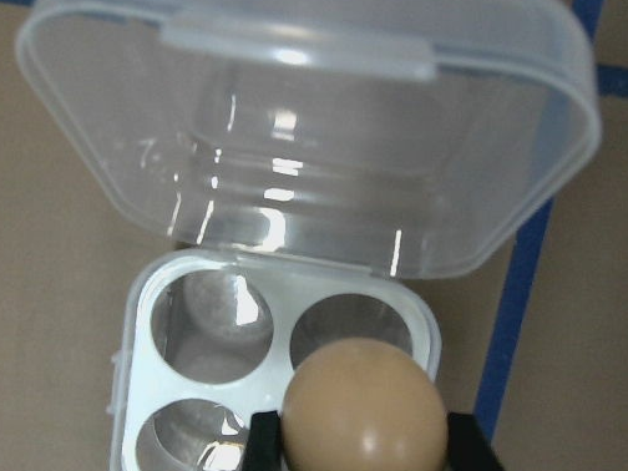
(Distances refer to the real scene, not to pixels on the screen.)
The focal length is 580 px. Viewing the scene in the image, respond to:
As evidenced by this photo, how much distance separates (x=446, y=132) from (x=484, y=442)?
112 mm

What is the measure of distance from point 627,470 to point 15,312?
249 mm

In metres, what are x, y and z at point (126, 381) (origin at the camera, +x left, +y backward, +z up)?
(0.063, -0.190, -0.049)

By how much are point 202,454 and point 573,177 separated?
0.566 feet

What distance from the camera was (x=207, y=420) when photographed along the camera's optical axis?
0.715ft

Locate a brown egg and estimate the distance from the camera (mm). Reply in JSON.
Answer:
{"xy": [364, 432], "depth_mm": 126}

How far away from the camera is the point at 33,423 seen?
23.1 centimetres

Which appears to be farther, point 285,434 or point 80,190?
point 80,190

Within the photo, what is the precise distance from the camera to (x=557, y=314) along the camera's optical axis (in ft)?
0.712

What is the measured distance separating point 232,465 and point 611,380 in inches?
5.86

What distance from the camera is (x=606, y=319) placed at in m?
0.217

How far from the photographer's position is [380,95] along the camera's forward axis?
20.2 centimetres

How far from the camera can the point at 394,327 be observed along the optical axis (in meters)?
0.190

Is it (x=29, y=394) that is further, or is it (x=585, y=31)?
(x=29, y=394)

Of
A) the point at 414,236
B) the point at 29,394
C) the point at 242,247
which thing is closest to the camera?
the point at 242,247

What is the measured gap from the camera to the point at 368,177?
206 mm

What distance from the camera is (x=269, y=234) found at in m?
0.194

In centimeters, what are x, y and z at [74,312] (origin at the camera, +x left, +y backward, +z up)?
(9.4, -22.3, -3.0)
